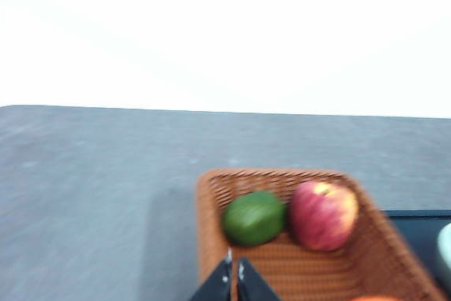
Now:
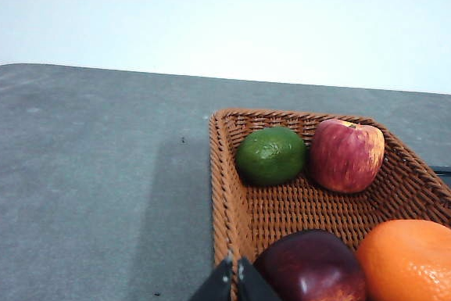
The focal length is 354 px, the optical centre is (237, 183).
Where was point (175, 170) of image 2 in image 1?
[166, 228]
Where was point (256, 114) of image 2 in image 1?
[241, 174]
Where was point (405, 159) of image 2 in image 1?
[374, 222]
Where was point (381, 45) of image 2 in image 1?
[359, 77]
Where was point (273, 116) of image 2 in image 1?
[256, 174]
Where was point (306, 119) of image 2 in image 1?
[286, 176]
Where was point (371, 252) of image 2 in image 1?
out of view
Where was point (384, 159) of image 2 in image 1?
[356, 220]
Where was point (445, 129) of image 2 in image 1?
[419, 162]
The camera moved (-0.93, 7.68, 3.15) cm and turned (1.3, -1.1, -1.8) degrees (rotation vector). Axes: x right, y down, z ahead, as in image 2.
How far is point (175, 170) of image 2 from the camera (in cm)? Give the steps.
Match in image 1: (166, 228)
Lens distortion: small
Corrected for the turn = (166, 228) rotated by (-1.3, 1.1, 1.8) degrees = (171, 234)
Disparity in y = 234 - 170 = 64 px
Pixels from centre = 234 - 183 = 51 px
Depth = (focal length * move down - pixels from centre * move ahead) / disparity = (354 * 7.68 - 51 * 3.15) / 64 = (2718.72 - 160.65) / 64 = 2558.07 / 64 = 40.0 cm
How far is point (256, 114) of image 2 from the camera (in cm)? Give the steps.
Match in image 1: (241, 174)
Lens distortion: small
Corrected for the turn = (241, 174) rotated by (-1.3, 1.1, 1.8) degrees = (248, 182)
Disparity in y = 182 - 114 = 68 px
Pixels from centre = 182 - 183 = -1 px
Depth = (focal length * move down - pixels from centre * move ahead) / disparity = (354 * 7.68 - (-1) * 3.15) / 68 = (2718.72 - (-3.15)) / 68 = 2721.87 / 68 = 40.0 cm
